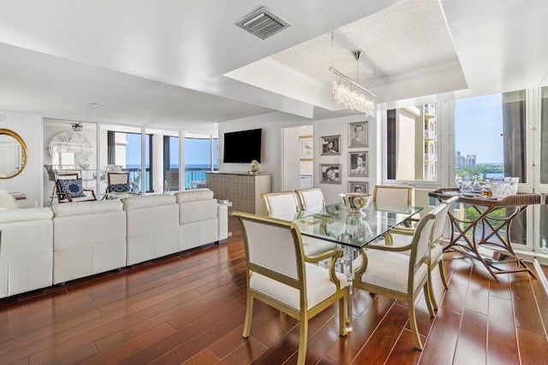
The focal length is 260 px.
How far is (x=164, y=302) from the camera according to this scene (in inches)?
93.6

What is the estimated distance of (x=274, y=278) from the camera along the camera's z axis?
5.46ft

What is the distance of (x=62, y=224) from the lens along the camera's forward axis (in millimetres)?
2580

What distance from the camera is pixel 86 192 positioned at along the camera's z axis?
7.03 m

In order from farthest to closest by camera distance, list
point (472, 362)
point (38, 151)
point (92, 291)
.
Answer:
point (38, 151)
point (92, 291)
point (472, 362)

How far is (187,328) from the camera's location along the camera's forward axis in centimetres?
199

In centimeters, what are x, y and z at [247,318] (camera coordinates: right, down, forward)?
(-19, 98, 187)

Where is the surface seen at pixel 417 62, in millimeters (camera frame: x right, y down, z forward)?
(1784, -1491, 3236)

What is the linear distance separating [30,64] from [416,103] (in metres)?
5.02

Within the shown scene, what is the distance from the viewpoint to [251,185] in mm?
5930

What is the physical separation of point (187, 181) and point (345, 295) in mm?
7531

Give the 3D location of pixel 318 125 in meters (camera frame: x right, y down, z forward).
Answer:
(0.89, -1.16, 5.28)

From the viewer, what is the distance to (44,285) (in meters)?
2.50

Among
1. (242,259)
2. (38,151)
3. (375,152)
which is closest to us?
(242,259)

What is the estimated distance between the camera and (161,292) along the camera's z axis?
100 inches

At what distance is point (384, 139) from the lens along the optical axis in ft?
15.1

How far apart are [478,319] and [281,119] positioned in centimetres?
489

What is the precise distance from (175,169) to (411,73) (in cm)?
686

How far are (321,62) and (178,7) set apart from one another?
6.83 ft

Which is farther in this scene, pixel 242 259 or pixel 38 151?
pixel 38 151

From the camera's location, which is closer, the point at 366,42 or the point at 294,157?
the point at 366,42

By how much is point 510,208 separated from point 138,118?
24.5ft

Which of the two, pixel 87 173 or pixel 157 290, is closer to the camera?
pixel 157 290
